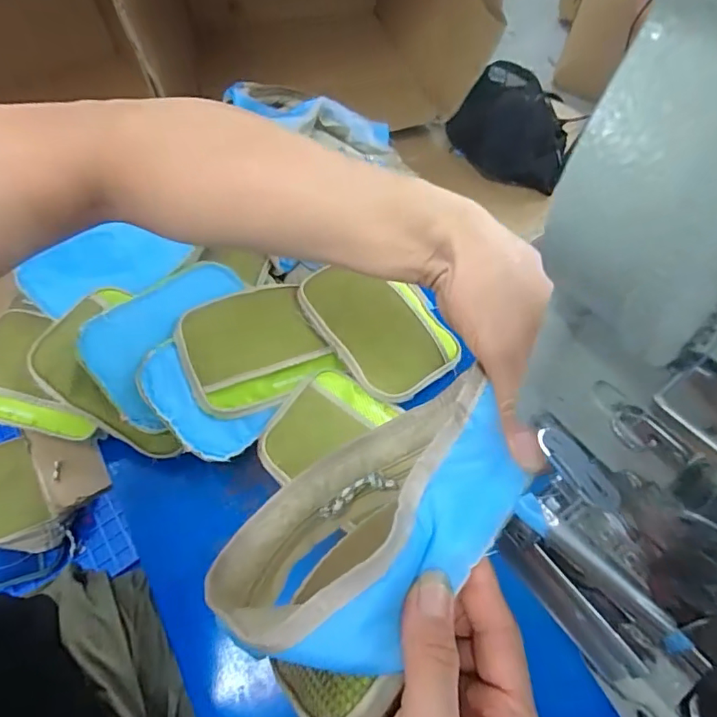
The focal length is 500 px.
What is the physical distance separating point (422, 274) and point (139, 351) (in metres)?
0.369

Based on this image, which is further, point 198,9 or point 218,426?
point 198,9

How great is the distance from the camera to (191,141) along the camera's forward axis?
10.93 inches

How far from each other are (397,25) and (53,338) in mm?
1130

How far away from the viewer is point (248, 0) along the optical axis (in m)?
1.193

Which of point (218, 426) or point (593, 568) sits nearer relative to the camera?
point (593, 568)

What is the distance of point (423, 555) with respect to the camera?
0.227 metres

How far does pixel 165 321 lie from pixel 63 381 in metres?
0.116

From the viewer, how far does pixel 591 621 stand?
221mm

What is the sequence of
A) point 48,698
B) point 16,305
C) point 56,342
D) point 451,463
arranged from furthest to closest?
1. point 16,305
2. point 56,342
3. point 48,698
4. point 451,463

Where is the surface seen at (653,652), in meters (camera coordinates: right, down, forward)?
(0.127, 0.126, 0.211)

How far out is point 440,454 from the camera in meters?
0.253

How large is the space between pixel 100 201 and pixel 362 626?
0.260 metres

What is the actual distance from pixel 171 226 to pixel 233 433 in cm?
27.1

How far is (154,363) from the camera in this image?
1.705ft

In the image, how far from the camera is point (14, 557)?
77.1cm

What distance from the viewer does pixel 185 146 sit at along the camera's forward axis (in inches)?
10.92

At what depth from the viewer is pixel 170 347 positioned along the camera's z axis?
1.774ft

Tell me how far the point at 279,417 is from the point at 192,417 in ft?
0.296

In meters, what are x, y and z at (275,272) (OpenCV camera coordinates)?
(-0.107, -0.111, 0.648)

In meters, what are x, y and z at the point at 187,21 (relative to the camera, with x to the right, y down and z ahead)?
(-0.433, -0.853, 1.277)

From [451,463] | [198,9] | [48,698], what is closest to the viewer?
[451,463]

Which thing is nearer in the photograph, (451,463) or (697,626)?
(697,626)
